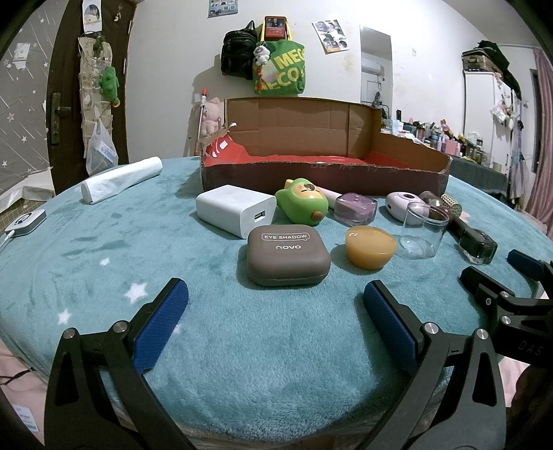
- closest to lens, the white charger seen at (235, 209) or the open cardboard box seen at (325, 178): white charger
- object width the brown eye-shadow case seen at (287, 258) (metres): 0.047
- estimated depth of the green toy seen at (302, 206) (metres): 0.169
- the brown eye-shadow case seen at (287, 258) depth value (metres): 0.113
- distance from camera to the white roll seen at (121, 180) (metres): 0.265
